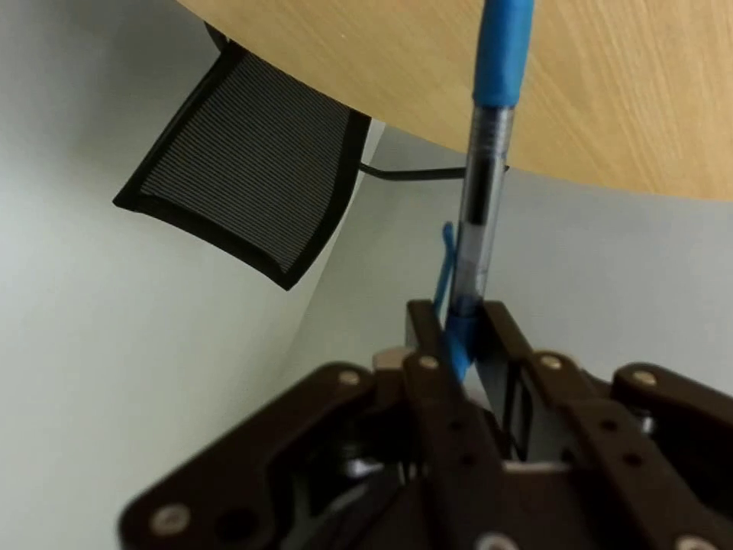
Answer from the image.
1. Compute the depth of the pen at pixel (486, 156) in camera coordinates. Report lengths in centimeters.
About 14.4 cm
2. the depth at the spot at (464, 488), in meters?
About 0.081 m
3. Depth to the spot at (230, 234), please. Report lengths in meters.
About 1.150 m
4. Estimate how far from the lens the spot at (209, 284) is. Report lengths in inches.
About 69.8 in
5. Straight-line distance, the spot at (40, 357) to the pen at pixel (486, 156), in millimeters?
About 1602 mm
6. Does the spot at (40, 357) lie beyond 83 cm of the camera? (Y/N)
Y
